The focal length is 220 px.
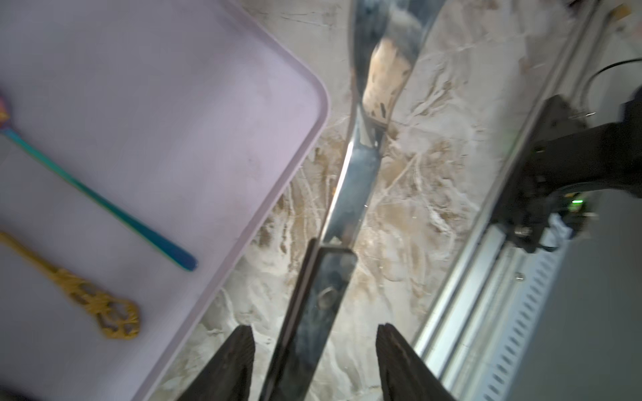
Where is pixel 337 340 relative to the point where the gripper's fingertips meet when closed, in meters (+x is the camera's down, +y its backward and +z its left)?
(0.065, -0.111, -0.019)

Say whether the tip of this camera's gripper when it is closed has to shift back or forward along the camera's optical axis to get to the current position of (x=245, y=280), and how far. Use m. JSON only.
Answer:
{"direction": "forward", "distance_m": 0.094}

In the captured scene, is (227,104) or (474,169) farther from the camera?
(474,169)

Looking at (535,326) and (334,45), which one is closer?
(334,45)

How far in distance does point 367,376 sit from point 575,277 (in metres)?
0.309

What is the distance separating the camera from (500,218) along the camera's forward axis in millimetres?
259

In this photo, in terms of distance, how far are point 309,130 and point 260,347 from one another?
18.4 cm

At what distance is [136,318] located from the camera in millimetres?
165

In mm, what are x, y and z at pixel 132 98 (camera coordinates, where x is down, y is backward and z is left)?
(-80, -176, 145)

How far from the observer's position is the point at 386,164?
0.768ft

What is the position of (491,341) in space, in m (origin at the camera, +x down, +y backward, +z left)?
(0.141, -0.250, -0.195)

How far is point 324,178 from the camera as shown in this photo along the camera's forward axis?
0.705 feet

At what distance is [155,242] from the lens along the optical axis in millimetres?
171

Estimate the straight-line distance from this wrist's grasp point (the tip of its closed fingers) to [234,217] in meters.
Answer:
0.124

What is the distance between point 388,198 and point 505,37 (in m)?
0.274

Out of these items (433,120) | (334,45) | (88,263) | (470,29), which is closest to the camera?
(88,263)

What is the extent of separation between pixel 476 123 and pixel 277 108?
0.786 feet

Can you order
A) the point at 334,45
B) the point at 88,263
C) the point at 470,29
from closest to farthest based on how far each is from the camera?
the point at 88,263 → the point at 334,45 → the point at 470,29

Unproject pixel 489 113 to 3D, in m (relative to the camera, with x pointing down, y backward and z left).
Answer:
(-0.109, -0.277, -0.212)

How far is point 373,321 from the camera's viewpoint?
217mm

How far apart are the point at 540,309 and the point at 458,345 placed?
5.05 inches

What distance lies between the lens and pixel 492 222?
0.872ft

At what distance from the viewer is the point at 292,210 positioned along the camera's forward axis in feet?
0.670

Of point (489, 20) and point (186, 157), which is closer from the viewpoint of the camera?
point (186, 157)

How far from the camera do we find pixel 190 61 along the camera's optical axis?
18.9 centimetres

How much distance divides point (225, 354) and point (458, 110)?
0.314 metres

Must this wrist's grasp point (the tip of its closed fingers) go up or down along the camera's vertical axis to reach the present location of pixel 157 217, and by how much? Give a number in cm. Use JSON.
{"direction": "up", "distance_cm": 4.3}
